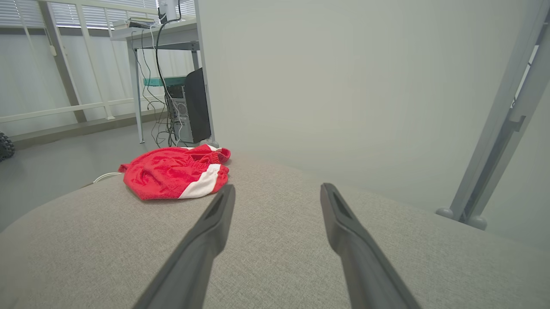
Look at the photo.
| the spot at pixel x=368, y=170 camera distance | 0.657 m |
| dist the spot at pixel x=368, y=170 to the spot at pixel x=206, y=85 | 0.783 m |
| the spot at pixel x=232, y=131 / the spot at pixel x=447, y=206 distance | 0.829 m |
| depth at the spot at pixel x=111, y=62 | 1.885 m |
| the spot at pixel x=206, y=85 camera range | 0.969 m |
